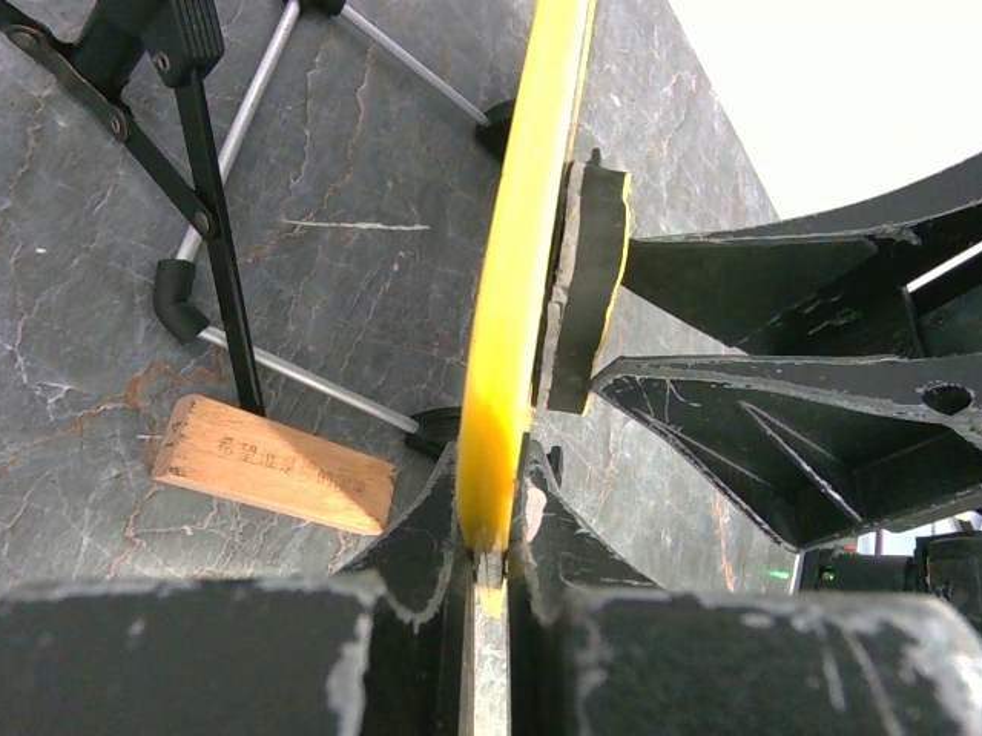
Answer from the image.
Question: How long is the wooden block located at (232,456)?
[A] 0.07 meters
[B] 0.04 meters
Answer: A

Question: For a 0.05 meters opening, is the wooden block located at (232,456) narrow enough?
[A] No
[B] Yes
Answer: B

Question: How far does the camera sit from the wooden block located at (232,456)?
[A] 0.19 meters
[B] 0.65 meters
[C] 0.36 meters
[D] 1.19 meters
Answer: A

